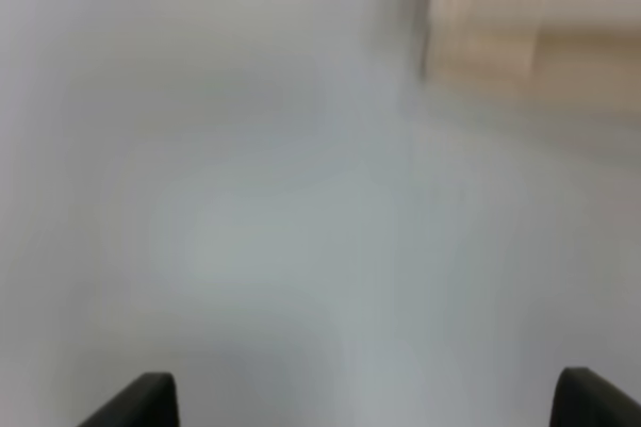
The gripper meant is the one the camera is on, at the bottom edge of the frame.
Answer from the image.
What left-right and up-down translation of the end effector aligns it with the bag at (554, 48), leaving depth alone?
right 10.3 cm; up 4.5 cm
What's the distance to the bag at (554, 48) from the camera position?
33.0 cm
